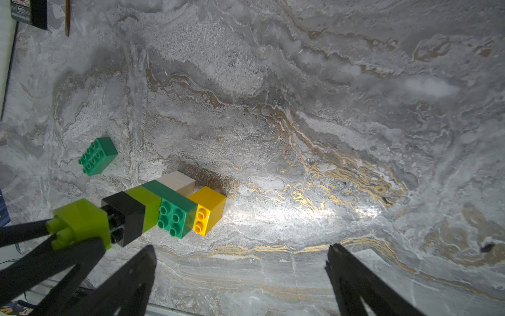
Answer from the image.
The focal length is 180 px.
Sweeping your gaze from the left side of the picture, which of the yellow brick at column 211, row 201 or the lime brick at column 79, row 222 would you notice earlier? the lime brick
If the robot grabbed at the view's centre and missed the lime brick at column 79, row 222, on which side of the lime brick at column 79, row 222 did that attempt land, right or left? right
